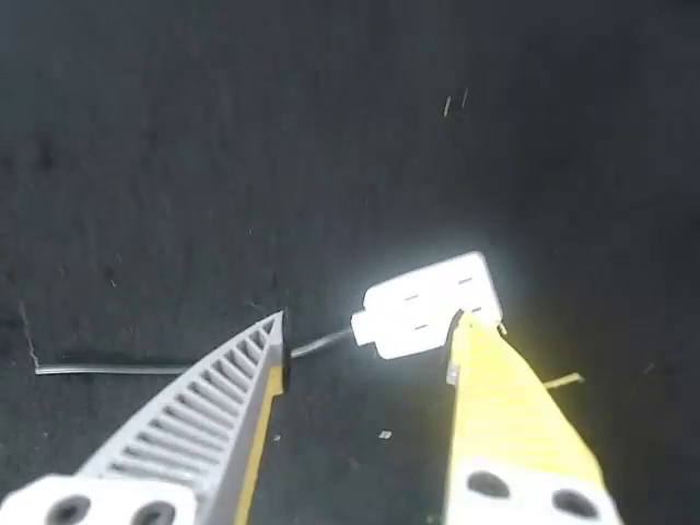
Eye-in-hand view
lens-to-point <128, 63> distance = 21.8 cm.
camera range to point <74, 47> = 21.9 cm.
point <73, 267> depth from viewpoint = 20.8 cm.
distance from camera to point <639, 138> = 21.7 cm.
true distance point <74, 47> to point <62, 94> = 2.2 cm.
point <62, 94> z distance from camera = 21.6 cm.
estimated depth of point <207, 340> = 20.6 cm.
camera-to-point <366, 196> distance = 21.4 cm.
